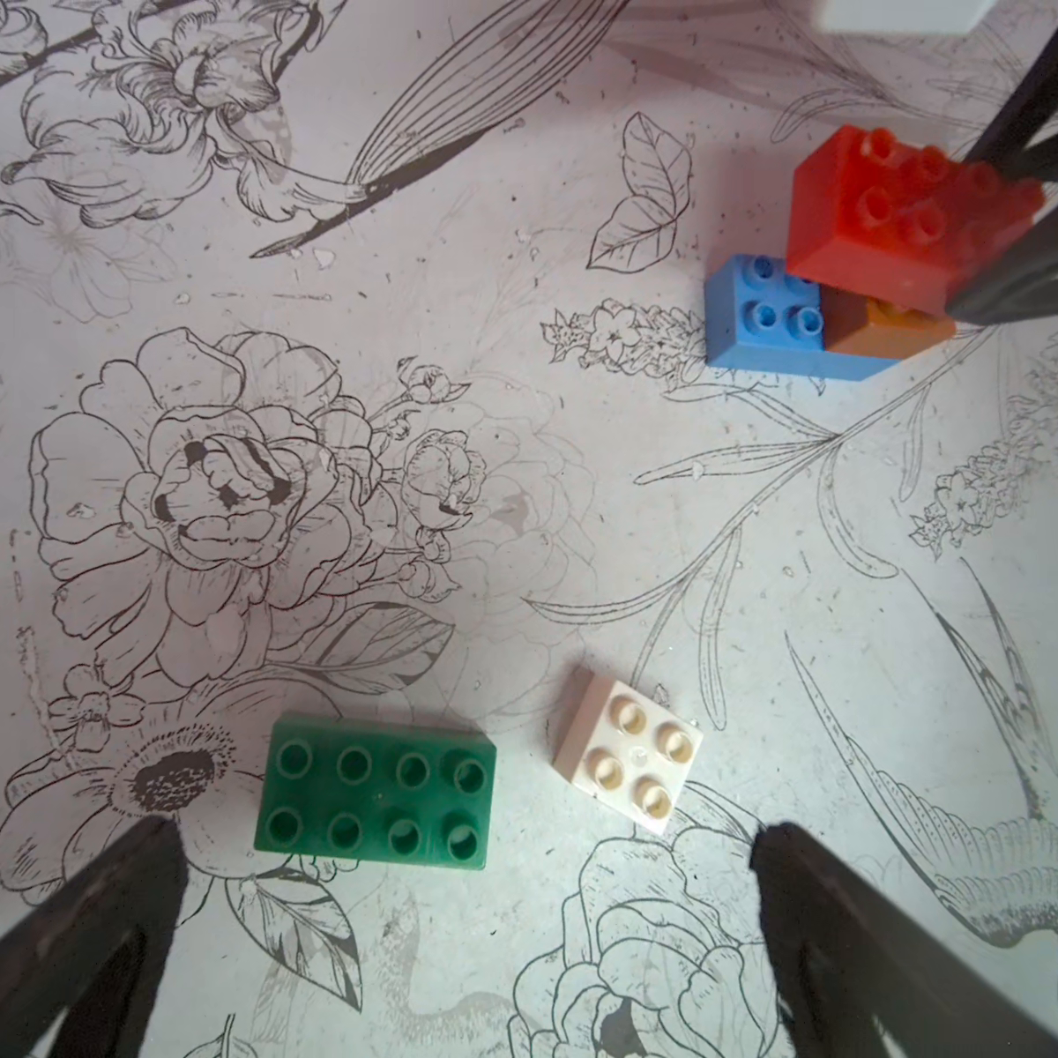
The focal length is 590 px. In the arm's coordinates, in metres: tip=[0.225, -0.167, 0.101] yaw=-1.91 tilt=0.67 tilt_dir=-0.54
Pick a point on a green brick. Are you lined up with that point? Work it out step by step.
Green brick: pixel (377, 802)
Where the gripper would land if it went straight down: (434, 764)
Gap right in the image ≈ -0.016 m
Gap up in the image ≈ -0.010 m
Image right, in the arm's axes = (cos(yaw), sin(yaw)) = (cos(-1.91), sin(-1.91)) = (-0.333, -0.943)
Image up, in the arm's axes = (-sin(yaw), cos(yaw)) = (0.943, -0.333)
Move = gap right * image right + gap up * image up = -0.016 * (-0.333, -0.943) + (-0.010) * (0.943, -0.333) = (-0.004, 0.018) m
New position = tip + move = (0.225, -0.167) + (-0.004, 0.018) = (0.221, -0.149) m
Length of the move = sqrt((-0.004)^2 + 0.018^2) = 0.018 m
Lined up (within 0.02 m)? 0.018 < 0.02, so yes
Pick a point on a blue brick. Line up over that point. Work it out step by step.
Blue brick: pixel (765, 316)
Where the gripper would land if it went straight down: (434, 764)
Gap right in the image ≈ 0.111 m
Gap up in the image ≈ 0.133 m
Image right, in the arm's axes = (cos(yaw), sin(yaw)) = (cos(-1.91), sin(-1.91)) = (-0.333, -0.943)
Image up, in the arm's axes = (-sin(yaw), cos(yaw)) = (0.943, -0.333)
Move = gap right * image right + gap up * image up = 0.111 * (-0.333, -0.943) + 0.133 * (0.943, -0.333) = (0.088, -0.149) m
New position = tip + move = (0.225, -0.167) + (0.088, -0.149) = (0.313, -0.316) m
Length of the move = sqrt(0.088^2 + (-0.149)^2) = 0.173 m
Lined up before moving (within 0.02 m)? 0.173 >= 0.02, so no
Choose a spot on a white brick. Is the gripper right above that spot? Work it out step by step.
White brick: pixel (630, 761)
Where the gripper would land if it went straight down: (434, 764)
Gap right in the image ≈ 0.058 m
Gap up in the image ≈ -0.002 m
Image right, in the arm's axes = (cos(yaw), sin(yaw)) = (cos(-1.91), sin(-1.91)) = (-0.333, -0.943)
Image up, in the arm's axes = (-sin(yaw), cos(yaw)) = (0.943, -0.333)
Move = gap right * image right + gap up * image up = 0.058 * (-0.333, -0.943) + (-0.002) * (0.943, -0.333) = (-0.021, -0.054) m
New position = tip + move = (0.225, -0.167) + (-0.021, -0.054) = (0.204, -0.221) m
Length of the move = sqrt((-0.021)^2 + (-0.054)^2) = 0.058 m
Lined up (within 0.02 m)? 0.058 >= 0.02, so no
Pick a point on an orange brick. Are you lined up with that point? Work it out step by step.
Orange brick: pixel (887, 331)
Where the gripper would land if it went straight down: (434, 764)
Gap right in the image ≈ 0.143 m
Gap up in the image ≈ 0.123 m
Image right, in the arm's axes = (cos(yaw), sin(yaw)) = (cos(-1.91), sin(-1.91)) = (-0.333, -0.943)
Image up, in the arm's axes = (-sin(yaw), cos(yaw)) = (0.943, -0.333)
Move = gap right * image right + gap up * image up = 0.143 * (-0.333, -0.943) + 0.123 * (0.943, -0.333) = (0.068, -0.176) m
New position = tip + move = (0.225, -0.167) + (0.068, -0.176) = (0.293, -0.343) m
Length of the move = sqrt(0.068^2 + (-0.176)^2) = 0.189 m
Lined up (within 0.02 m)? 0.189 >= 0.02, so no
